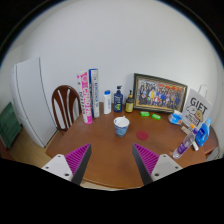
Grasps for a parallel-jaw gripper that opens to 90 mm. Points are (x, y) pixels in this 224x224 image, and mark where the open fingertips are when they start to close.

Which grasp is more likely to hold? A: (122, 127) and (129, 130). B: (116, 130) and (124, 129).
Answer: A

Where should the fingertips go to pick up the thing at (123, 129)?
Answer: [[113, 128], [128, 128]]

